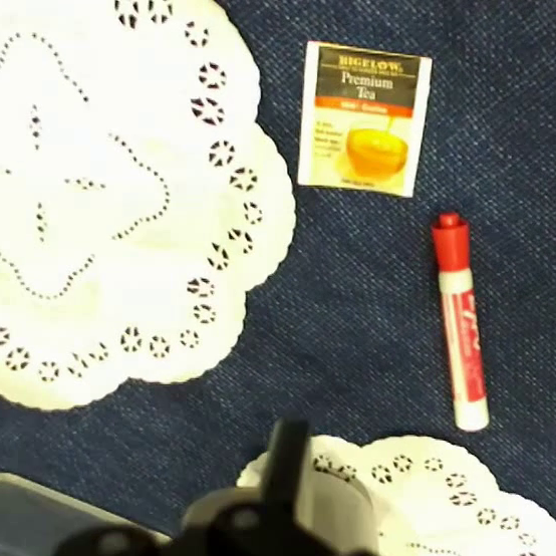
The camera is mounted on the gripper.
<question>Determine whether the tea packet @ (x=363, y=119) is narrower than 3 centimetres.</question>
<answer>No.</answer>
